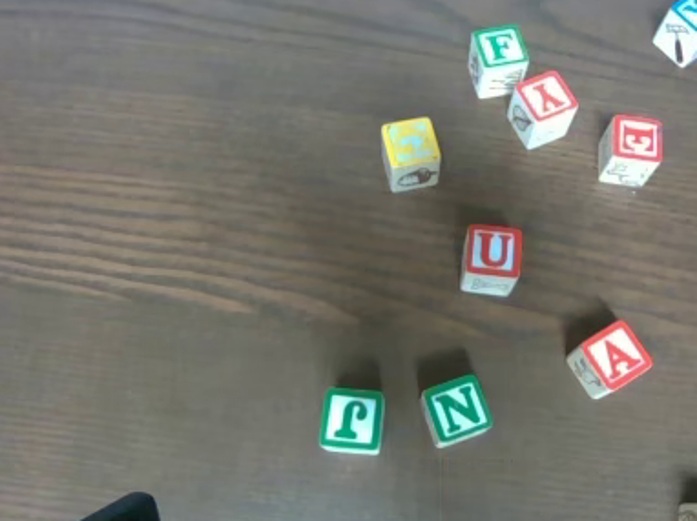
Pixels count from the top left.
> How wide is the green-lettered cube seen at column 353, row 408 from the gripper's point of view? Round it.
around 3 cm
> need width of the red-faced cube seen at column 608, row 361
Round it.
around 4 cm
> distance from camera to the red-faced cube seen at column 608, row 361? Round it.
around 32 cm
